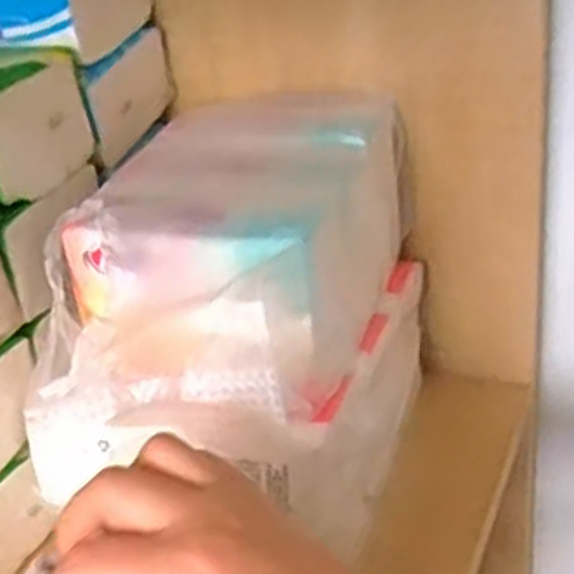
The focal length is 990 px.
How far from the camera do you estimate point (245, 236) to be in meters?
0.44

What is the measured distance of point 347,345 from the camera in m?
0.49

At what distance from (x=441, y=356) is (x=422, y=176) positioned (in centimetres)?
11.7

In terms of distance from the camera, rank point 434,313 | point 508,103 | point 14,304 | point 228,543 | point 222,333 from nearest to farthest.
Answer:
point 228,543 < point 222,333 < point 14,304 < point 508,103 < point 434,313

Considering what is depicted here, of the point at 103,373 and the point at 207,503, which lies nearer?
the point at 207,503

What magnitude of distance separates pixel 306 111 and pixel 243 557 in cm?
29.3

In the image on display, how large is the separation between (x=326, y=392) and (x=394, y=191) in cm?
14.6

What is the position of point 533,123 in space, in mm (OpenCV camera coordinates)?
(132, -87, 541)

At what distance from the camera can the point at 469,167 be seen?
0.56m

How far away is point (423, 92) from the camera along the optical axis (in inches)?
21.86

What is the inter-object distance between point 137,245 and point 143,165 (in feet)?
0.27

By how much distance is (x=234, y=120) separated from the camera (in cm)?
55.2

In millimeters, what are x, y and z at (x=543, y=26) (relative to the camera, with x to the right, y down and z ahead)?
(132, -134, 525)

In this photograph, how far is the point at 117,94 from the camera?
566mm

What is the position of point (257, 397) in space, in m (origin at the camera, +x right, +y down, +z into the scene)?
(-0.013, 0.047, 0.416)

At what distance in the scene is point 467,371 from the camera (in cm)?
61.5

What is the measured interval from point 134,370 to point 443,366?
253 mm

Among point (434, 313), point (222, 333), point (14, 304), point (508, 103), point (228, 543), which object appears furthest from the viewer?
point (434, 313)

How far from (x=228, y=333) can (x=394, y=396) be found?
6.39 inches

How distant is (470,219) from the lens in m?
0.57

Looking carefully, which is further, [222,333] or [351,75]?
[351,75]

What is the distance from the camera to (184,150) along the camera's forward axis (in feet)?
1.75
